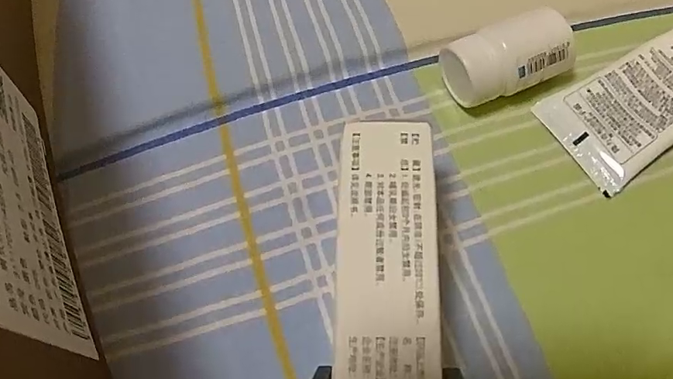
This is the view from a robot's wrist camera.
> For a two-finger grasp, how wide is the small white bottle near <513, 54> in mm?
24 mm.
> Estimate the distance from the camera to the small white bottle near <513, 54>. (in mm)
184 mm.
